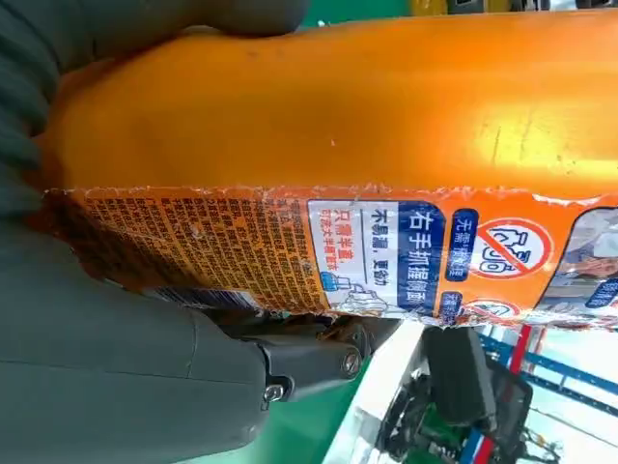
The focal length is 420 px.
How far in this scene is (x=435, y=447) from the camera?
2.111 metres

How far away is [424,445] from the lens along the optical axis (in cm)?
213.2

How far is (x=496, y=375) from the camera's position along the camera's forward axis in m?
1.826

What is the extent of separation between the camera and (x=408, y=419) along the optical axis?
874 mm

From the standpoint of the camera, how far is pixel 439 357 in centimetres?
91.2

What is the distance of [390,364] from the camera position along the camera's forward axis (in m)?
0.720
